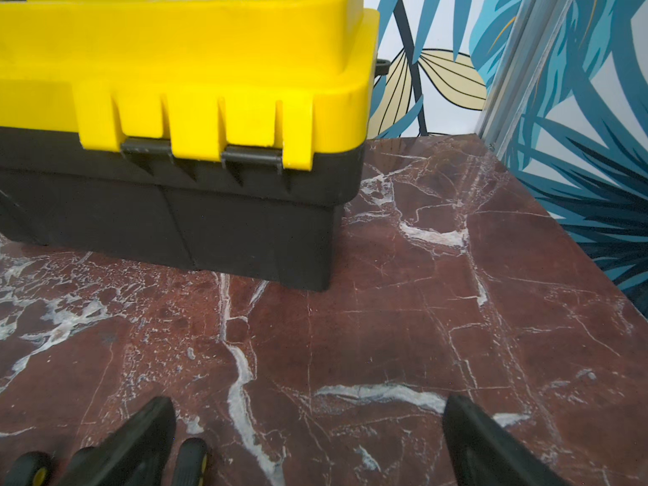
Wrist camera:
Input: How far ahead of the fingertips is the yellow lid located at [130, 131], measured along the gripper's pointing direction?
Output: 82 mm.
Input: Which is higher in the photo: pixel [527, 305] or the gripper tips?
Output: Pixel [527, 305].
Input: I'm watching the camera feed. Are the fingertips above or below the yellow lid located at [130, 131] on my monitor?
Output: Below.
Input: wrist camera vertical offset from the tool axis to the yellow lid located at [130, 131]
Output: Up 74 mm.
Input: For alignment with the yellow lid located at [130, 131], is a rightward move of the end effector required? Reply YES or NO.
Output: NO.
